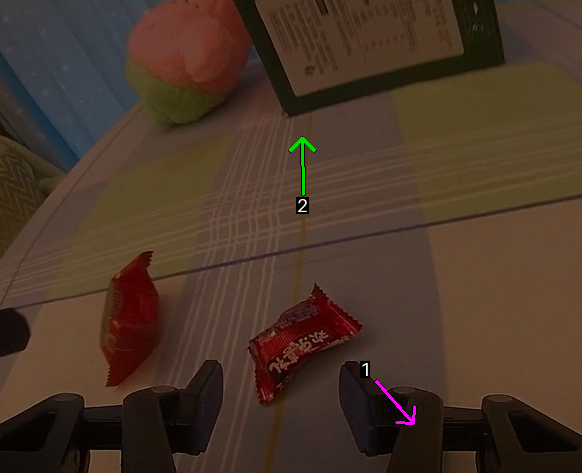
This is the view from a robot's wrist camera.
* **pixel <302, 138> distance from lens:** 34.3 centimeters
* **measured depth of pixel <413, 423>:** 7.8 centimeters
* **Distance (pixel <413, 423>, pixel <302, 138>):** 28.8 centimeters
